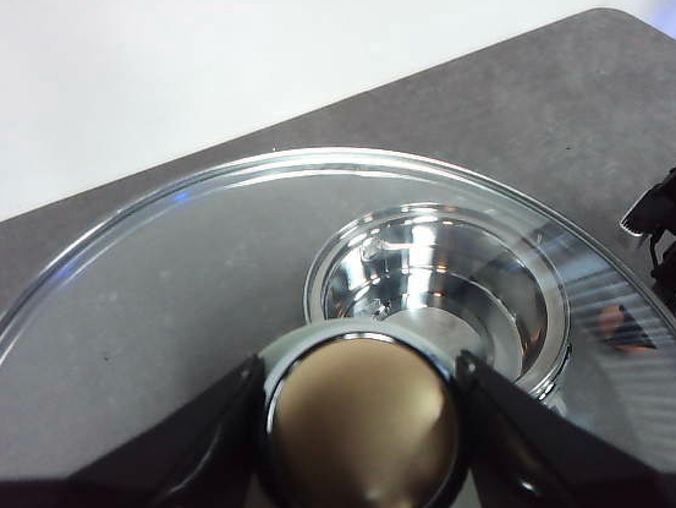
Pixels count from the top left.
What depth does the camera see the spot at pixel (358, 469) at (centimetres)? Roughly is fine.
10
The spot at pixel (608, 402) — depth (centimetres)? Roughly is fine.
54
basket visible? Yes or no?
no
